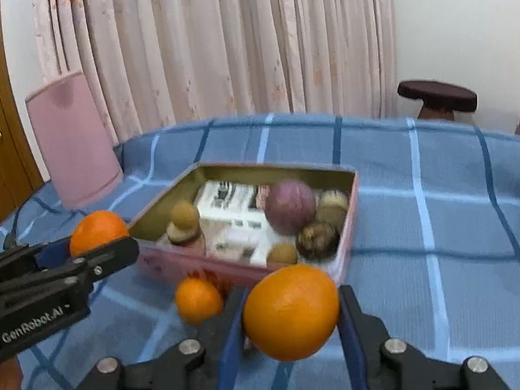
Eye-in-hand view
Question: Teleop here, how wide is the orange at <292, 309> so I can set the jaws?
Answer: roughly 3.4 centimeters

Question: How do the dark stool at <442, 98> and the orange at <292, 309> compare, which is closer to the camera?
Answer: The orange, by the look of it.

